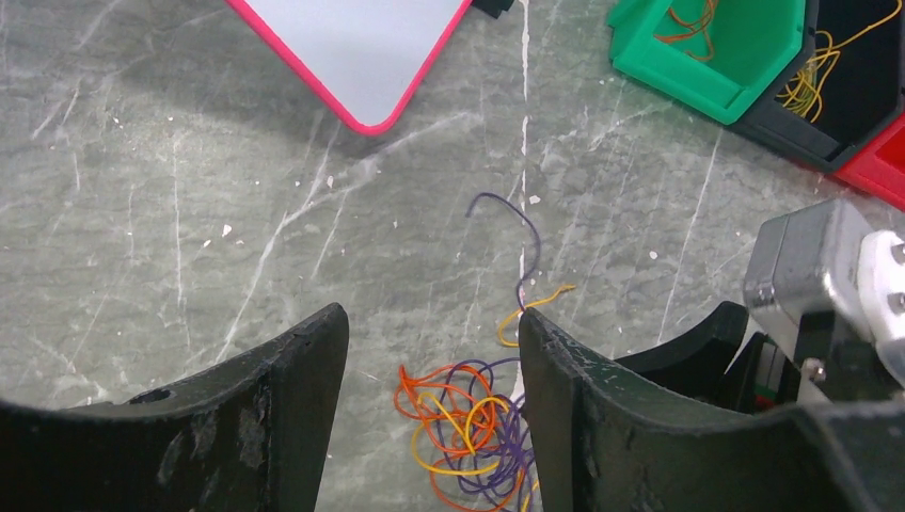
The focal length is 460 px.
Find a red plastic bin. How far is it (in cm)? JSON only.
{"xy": [872, 173], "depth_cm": 41.0}
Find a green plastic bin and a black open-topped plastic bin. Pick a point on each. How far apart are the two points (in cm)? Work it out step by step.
Green plastic bin: pixel (756, 29), depth ≈ 36.8 cm
Black open-topped plastic bin: pixel (862, 95), depth ≈ 39.6 cm
Difference in the image plane ≈ 11.9 cm
Depth difference = 39.6 - 36.8 = 2.8 cm
Straight-line distance = √(difference in the image plane² + depth difference²) = √(11.9² + 2.8²) = 12.2 cm
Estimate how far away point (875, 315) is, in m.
0.11
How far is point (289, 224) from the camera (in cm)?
28.0
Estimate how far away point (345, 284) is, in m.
0.29
